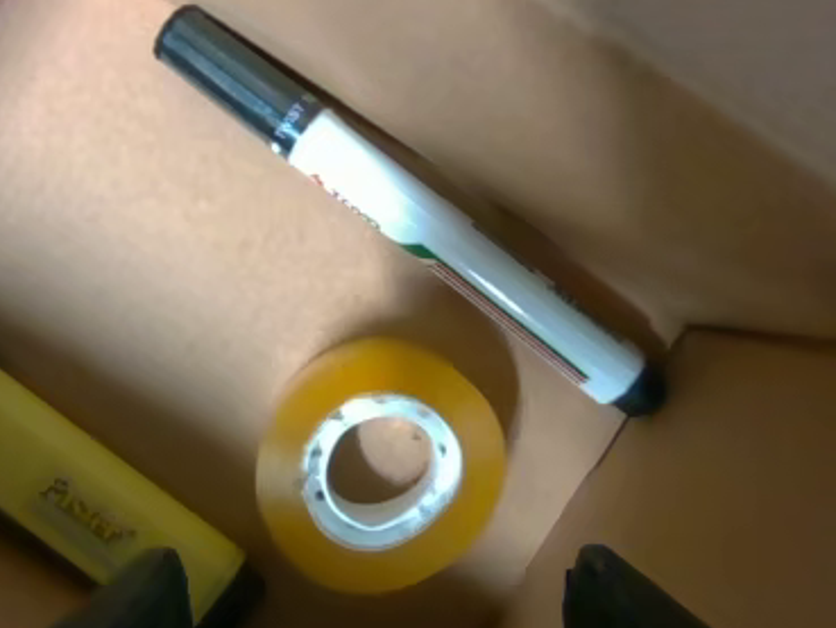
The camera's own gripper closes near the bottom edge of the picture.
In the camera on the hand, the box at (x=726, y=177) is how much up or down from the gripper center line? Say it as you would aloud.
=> Up five centimetres.
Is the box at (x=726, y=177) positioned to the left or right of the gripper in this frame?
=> Right.
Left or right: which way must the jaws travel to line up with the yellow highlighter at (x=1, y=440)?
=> Left.
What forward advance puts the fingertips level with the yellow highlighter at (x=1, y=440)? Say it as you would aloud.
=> Seven centimetres.
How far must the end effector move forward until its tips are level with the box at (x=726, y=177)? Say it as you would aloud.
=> Three centimetres.
